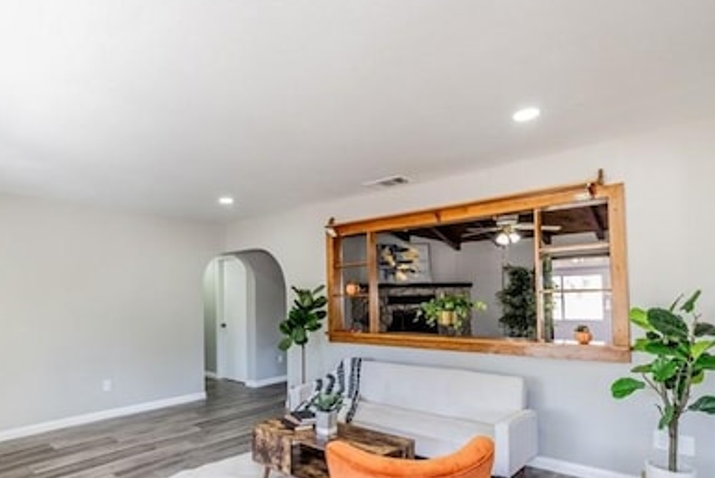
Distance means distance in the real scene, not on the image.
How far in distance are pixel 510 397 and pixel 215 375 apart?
567cm

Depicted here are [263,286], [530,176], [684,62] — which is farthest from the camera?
[263,286]

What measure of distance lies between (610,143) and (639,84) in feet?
3.45

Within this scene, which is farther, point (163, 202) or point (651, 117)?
point (163, 202)

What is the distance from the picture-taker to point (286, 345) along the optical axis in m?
5.20

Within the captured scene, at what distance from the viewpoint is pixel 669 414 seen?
2948 millimetres

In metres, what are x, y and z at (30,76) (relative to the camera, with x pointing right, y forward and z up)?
(-1.69, 2.17, 0.83)

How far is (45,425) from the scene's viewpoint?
4374 mm

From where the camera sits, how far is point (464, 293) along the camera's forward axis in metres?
9.04

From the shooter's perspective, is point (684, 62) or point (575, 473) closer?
point (684, 62)

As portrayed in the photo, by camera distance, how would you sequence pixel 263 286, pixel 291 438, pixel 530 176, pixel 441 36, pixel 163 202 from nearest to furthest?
1. pixel 441 36
2. pixel 291 438
3. pixel 530 176
4. pixel 163 202
5. pixel 263 286

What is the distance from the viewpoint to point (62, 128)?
283 centimetres

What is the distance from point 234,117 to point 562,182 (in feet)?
8.88

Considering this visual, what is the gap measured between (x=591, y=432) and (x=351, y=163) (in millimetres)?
2904

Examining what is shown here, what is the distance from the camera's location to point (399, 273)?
7545mm

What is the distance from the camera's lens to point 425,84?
260 centimetres

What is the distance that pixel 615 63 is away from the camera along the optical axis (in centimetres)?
254

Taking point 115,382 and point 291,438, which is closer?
point 291,438

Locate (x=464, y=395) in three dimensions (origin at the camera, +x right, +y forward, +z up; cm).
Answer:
(91, 395, -141)

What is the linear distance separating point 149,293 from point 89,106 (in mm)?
3619

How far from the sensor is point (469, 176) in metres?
4.47

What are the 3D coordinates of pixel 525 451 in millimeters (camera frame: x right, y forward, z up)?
(1247, 3411, -1632)

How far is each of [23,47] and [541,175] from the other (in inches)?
147
